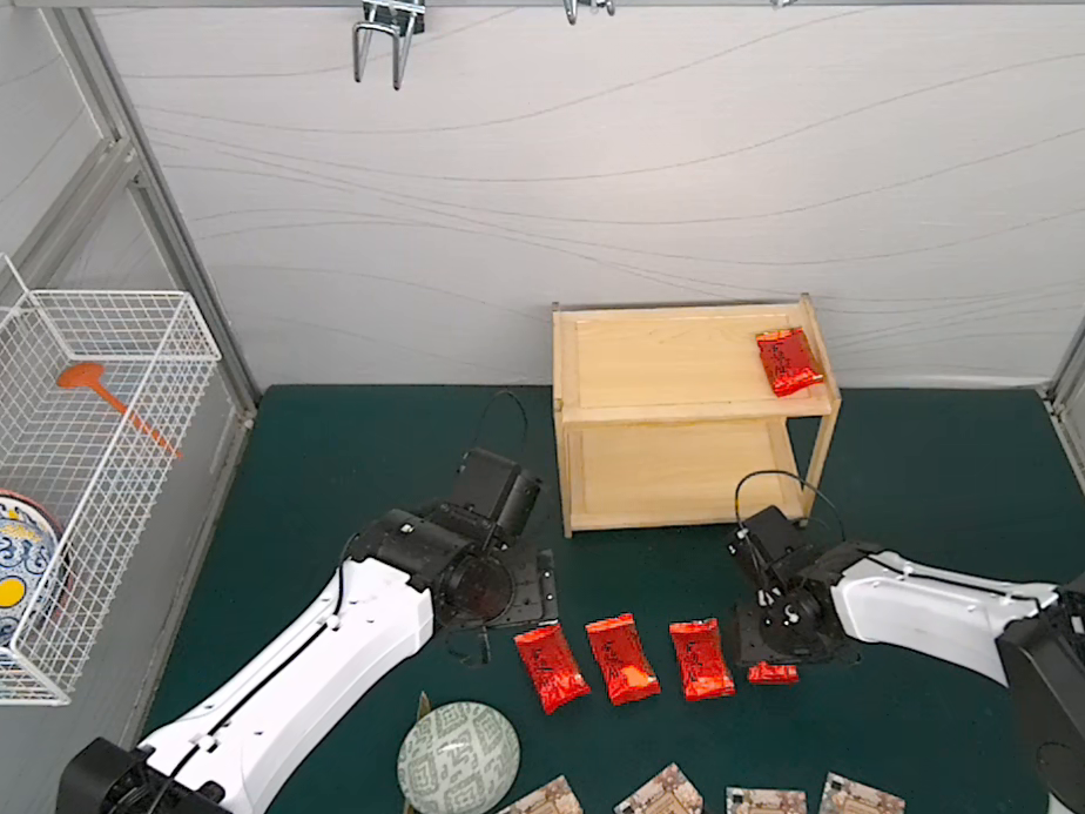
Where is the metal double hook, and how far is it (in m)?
(391, 2), 0.796 m
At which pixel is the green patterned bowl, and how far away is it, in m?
(457, 762), 0.883 m
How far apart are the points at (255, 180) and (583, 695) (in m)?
0.705
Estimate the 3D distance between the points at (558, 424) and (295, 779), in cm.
49.8
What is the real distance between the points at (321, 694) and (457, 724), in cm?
41.9
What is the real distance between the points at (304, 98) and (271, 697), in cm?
71.8
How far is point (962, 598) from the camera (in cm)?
59.3
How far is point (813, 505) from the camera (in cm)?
105.9
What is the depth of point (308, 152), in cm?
98.7
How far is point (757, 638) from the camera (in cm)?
88.0
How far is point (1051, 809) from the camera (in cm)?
57.5
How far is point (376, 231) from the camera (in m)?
1.069
